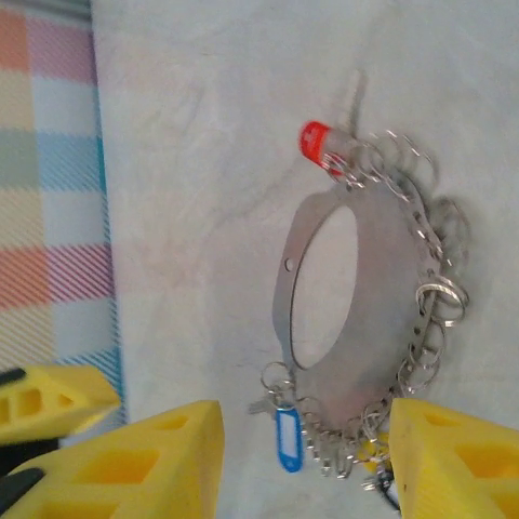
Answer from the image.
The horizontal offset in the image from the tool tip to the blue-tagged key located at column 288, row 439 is 0.9 cm left.
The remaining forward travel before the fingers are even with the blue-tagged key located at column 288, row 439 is 14.7 cm.
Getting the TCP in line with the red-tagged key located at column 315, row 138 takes 0.8 cm right and 2.6 cm up.
